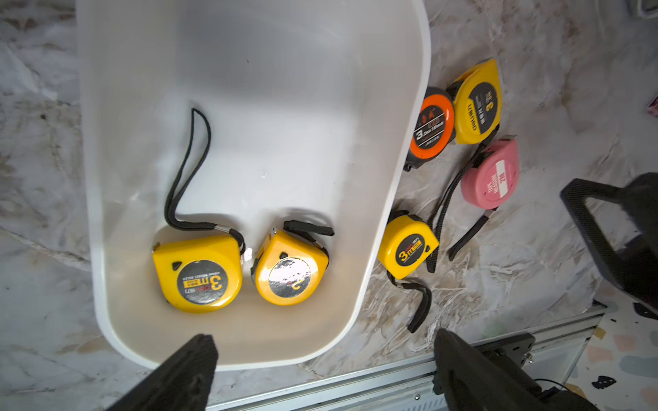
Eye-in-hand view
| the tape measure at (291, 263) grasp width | 5.8 centimetres |
